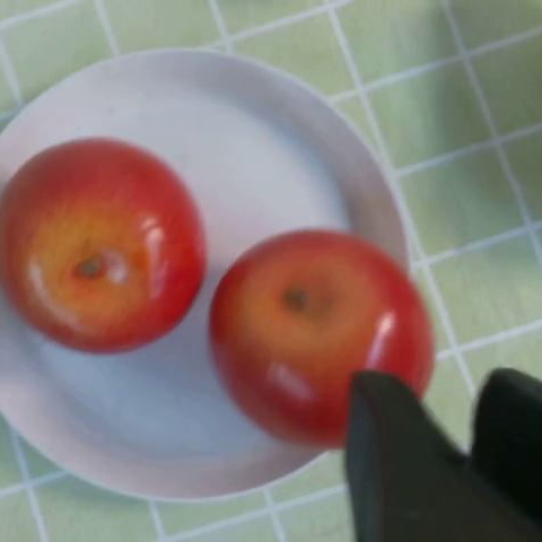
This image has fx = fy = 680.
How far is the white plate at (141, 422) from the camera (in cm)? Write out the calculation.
True size ~ 18.3 cm
Opposite edges: (74, 472), (263, 64)
Size in the image = sqrt((263 - 74)**2 + (472 - 64)**2) = 450 px
Depth = focal length * true size / size in the image = 680 * 18.3 / 450 = 27.7 cm
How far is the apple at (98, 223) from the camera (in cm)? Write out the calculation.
True size ~ 7.5 cm
Opposite edges: (98, 138), (98, 351)
Size in the image = 351 - 138 = 213 px
Depth = focal length * true size / size in the image = 680 * 7.5 / 213 = 23.9 cm
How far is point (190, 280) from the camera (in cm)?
24.2
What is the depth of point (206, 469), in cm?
28.6
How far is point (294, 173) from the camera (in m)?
0.30
